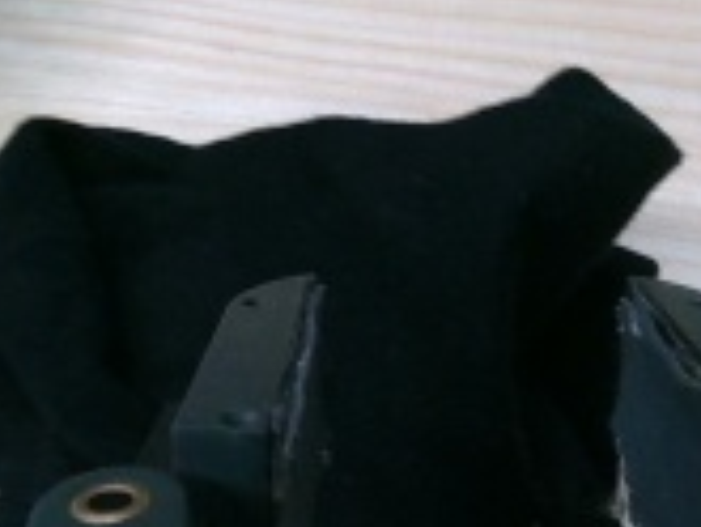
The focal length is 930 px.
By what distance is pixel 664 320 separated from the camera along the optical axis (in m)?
0.09

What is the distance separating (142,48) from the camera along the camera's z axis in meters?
0.25

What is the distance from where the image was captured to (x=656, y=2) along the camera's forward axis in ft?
0.75

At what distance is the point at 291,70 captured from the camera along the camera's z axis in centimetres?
23.9

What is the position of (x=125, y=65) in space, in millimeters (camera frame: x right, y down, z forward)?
(-60, -53, 252)

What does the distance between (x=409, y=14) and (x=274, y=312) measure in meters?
0.16

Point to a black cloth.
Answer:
(337, 240)

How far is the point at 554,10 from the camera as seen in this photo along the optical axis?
23.3 cm

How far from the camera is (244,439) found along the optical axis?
0.07 metres

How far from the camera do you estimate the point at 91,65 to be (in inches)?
10.02

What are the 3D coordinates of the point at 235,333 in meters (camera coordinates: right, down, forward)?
(-0.011, 0.007, 0.090)

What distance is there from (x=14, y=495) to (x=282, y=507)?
0.389 ft

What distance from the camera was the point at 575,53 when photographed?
0.733ft
